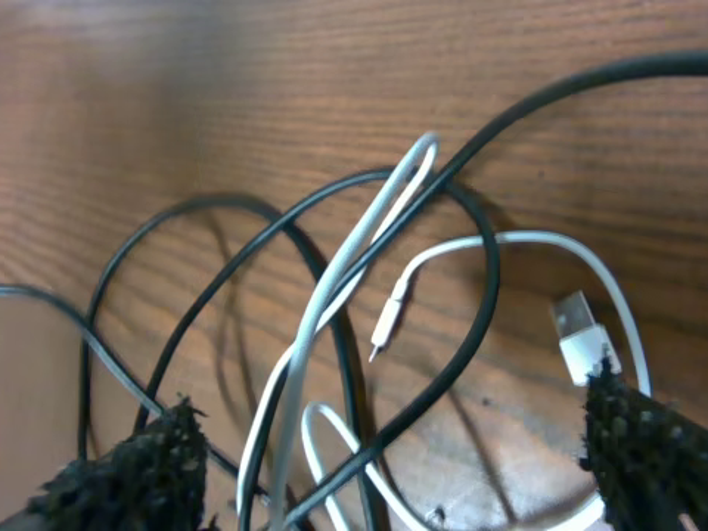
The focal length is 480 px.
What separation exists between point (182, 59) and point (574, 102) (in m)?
0.232

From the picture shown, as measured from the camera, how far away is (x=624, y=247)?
14.6 centimetres

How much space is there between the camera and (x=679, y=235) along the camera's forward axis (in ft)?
0.455

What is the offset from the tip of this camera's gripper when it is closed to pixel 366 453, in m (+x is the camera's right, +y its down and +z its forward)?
(0.000, 0.034, 0.078)

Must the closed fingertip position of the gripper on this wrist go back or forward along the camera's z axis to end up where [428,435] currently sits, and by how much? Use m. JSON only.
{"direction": "forward", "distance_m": 0.073}

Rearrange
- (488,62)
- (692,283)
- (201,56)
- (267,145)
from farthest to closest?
1. (201,56)
2. (267,145)
3. (488,62)
4. (692,283)

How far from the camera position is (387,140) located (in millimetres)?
202

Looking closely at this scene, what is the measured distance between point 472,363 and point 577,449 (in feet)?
0.136

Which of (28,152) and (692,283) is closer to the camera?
(692,283)

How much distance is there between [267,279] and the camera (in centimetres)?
22.1

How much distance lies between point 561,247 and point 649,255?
0.026 meters

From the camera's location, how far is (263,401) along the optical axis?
0.207 m

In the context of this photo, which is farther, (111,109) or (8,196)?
(8,196)

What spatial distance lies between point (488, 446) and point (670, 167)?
0.348 feet

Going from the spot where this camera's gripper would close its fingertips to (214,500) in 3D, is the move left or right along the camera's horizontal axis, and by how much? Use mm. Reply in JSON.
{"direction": "left", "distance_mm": 66}

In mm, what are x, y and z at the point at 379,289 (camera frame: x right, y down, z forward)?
(11, 10, 190)

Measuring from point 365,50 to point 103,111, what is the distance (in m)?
0.206

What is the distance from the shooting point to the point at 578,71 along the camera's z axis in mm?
164

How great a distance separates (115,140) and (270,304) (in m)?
0.178

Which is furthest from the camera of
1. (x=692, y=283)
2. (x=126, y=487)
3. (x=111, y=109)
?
(x=111, y=109)

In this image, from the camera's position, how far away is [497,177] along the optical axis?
0.172m

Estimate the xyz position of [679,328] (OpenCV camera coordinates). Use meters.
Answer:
(0.095, 0.018, 0.134)

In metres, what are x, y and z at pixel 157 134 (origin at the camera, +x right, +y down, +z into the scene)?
(-0.117, -0.078, 0.290)

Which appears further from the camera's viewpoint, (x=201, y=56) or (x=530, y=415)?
(x=201, y=56)

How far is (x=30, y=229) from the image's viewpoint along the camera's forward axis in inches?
13.73

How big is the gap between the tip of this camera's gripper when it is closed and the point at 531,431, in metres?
0.079

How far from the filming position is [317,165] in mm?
219
